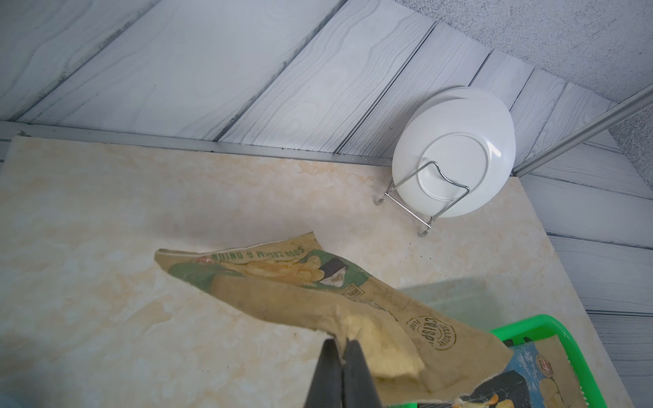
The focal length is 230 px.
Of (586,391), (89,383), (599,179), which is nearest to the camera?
(89,383)

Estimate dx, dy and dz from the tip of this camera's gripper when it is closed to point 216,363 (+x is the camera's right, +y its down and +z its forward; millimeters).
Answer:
(-141, 114, 177)

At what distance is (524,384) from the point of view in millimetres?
300

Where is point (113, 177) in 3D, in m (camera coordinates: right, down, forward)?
(-0.294, -0.048, 0.304)

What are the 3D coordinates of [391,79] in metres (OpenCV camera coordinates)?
(0.089, -0.197, 0.353)

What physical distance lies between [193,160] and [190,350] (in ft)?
0.810

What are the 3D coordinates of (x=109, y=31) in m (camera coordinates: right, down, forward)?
(-0.219, -0.168, 0.223)

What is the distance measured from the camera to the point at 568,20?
1.090 feet

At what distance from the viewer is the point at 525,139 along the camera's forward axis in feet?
1.973

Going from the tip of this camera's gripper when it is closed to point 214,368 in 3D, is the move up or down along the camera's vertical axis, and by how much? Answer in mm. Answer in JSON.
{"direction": "down", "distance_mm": 118}

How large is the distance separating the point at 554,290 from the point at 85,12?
944 millimetres

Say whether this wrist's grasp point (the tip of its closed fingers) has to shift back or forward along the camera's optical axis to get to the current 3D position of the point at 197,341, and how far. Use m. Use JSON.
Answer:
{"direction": "forward", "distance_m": 0.178}

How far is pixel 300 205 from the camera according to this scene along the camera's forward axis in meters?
0.394

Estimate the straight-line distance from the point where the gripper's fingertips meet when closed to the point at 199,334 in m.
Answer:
0.258

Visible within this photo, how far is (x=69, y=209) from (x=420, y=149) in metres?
0.474

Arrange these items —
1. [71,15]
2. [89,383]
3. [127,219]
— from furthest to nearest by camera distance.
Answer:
[127,219] → [89,383] → [71,15]

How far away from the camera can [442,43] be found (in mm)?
319

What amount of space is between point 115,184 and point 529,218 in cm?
93.8

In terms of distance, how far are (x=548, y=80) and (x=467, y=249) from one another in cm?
33.8

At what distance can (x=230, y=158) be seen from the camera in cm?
37.8

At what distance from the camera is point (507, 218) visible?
62.5cm

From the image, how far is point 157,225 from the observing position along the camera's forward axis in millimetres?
303

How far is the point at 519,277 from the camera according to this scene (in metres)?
0.548

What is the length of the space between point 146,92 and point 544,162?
0.954m

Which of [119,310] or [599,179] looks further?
[599,179]

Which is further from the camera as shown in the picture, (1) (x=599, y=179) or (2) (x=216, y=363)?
(1) (x=599, y=179)

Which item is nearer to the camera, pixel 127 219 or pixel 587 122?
pixel 127 219
